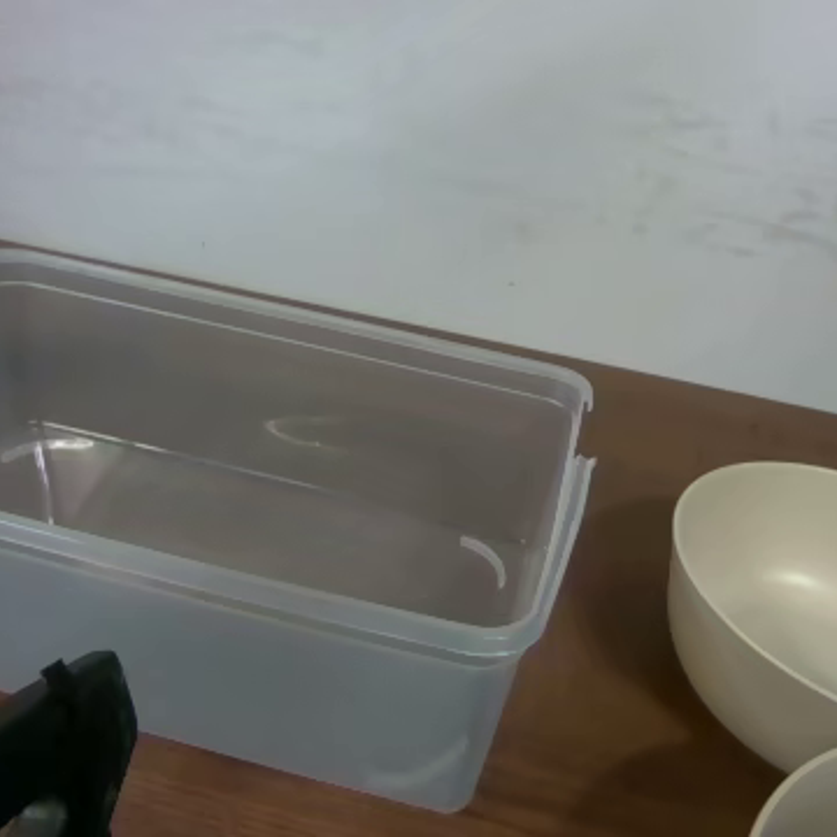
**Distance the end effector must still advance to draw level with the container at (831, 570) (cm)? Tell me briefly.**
25.3 centimetres from the fingertips.

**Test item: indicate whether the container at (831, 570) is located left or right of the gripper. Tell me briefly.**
That's right.

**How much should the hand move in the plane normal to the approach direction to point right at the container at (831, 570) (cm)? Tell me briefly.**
You'd move 17.4 centimetres to the right and 16.5 centimetres down.

